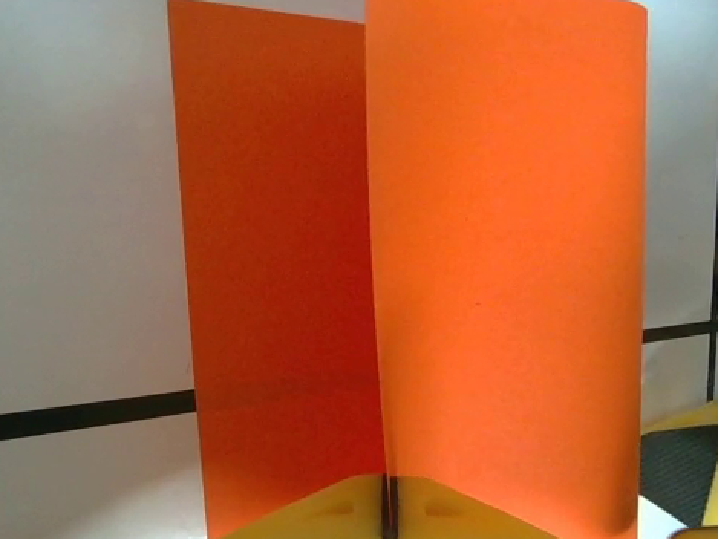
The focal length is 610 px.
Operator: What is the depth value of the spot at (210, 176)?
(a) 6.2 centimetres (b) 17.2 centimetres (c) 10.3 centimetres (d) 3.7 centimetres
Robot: c
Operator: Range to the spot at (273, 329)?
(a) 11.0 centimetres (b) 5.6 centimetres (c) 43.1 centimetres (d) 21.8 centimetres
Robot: a
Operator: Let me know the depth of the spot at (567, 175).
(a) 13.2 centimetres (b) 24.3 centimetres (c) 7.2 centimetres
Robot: a
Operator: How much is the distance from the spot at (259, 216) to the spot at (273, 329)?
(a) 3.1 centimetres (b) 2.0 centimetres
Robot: b
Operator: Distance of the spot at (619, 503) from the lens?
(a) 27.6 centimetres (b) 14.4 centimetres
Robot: b
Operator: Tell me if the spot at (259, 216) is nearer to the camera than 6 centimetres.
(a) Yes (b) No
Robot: b
